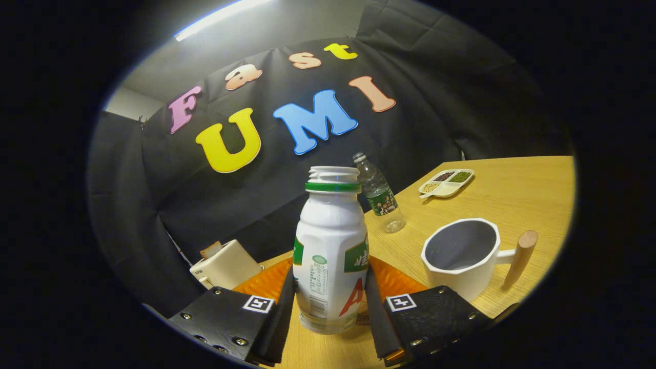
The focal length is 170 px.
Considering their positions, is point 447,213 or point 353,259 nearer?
point 353,259

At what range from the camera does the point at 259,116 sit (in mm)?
708

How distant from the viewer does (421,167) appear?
33.71 inches

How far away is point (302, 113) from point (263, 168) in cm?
37.1

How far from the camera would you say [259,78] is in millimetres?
709

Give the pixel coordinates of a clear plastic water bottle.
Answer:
(379, 195)

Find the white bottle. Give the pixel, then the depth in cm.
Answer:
(330, 257), 9.3 cm

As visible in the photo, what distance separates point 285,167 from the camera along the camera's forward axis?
0.72 m

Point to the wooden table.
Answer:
[512,195]

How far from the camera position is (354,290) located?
0.10 m

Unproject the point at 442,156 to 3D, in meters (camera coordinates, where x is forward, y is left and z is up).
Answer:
(0.861, -0.670, 0.243)

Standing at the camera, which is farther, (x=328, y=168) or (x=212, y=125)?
(x=212, y=125)

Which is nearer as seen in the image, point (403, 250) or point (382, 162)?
point (403, 250)

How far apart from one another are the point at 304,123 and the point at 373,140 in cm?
36.4

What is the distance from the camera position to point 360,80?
0.80 m

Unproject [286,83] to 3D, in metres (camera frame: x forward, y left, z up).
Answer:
(0.737, 0.263, 0.699)

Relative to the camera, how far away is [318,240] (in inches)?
3.76

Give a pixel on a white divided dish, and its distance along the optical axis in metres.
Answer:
(446, 182), 0.396 metres

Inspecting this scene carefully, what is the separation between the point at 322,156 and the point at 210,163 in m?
0.55

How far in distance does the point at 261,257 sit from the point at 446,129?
1.34 m

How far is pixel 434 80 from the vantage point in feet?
2.20

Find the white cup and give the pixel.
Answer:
(464, 257)
